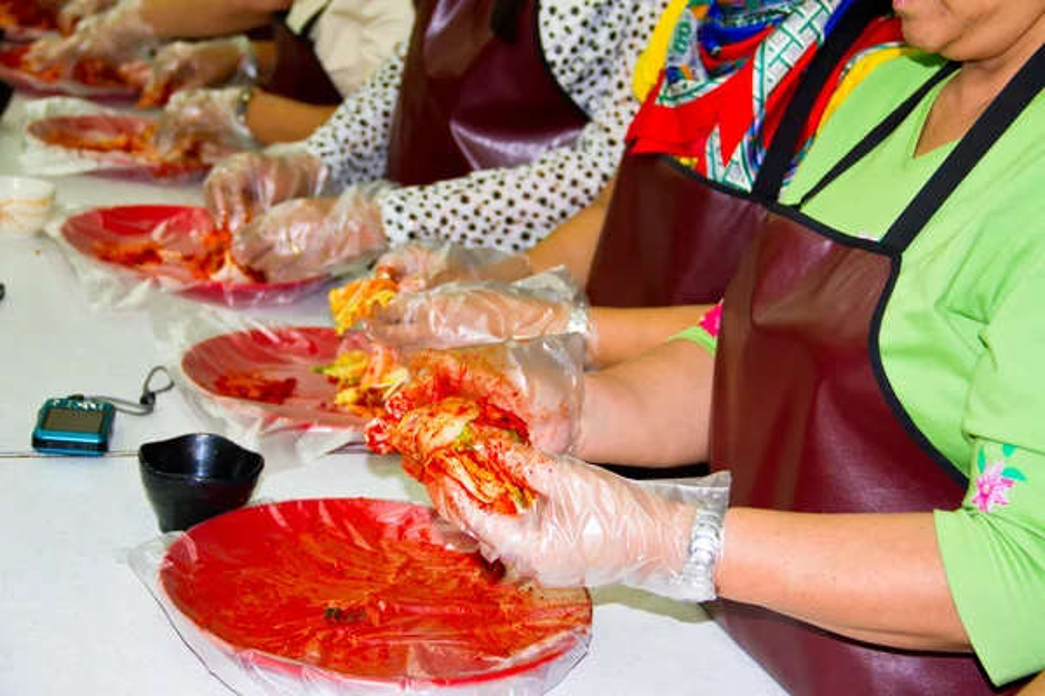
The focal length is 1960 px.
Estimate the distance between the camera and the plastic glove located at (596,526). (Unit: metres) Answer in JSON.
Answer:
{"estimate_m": 1.56}
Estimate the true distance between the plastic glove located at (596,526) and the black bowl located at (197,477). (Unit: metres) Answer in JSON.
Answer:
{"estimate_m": 0.38}
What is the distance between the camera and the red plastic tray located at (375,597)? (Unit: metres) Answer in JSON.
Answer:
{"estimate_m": 1.68}
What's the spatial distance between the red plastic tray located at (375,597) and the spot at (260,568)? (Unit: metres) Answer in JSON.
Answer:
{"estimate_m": 0.10}
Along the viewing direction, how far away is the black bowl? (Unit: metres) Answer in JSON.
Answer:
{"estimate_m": 1.71}
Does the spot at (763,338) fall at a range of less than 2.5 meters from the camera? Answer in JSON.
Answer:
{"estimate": true}
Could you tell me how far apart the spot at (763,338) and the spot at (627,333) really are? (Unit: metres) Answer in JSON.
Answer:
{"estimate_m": 0.41}
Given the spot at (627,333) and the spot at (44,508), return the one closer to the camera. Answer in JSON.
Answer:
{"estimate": "spot at (44,508)"}
